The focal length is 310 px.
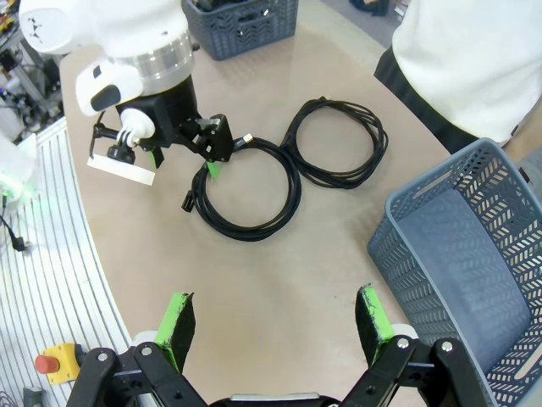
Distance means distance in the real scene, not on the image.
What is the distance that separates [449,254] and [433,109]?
309 mm

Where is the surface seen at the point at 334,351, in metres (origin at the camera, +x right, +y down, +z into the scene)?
(0.082, 0.183, 0.364)

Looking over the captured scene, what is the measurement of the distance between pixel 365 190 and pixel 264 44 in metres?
0.39

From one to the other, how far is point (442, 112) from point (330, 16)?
6.996 feet

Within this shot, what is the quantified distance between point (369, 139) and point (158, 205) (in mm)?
362

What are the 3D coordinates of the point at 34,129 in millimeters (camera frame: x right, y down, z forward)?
(-1706, -579, 1685)

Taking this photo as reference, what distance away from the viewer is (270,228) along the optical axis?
0.42 m

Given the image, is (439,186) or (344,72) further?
(344,72)

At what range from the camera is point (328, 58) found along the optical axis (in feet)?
1.92

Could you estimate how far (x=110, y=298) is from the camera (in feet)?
1.74

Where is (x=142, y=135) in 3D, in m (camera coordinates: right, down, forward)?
(-0.127, -0.074, 0.280)

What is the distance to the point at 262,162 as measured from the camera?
1.576ft

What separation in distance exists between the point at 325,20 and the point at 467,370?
8.484 ft

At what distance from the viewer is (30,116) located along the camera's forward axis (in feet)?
5.53

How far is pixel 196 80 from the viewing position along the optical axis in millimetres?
566

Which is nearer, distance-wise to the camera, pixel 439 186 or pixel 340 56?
pixel 439 186

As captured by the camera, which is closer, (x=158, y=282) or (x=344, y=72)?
(x=158, y=282)

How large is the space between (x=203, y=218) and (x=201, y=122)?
0.466 feet

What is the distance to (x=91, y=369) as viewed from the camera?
0.250 ft

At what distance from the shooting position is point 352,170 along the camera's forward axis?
1.543 feet

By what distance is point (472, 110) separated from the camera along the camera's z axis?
47.3 cm

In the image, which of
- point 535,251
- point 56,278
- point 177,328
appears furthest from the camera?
point 56,278

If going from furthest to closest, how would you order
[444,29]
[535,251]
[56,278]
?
[56,278]
[444,29]
[535,251]
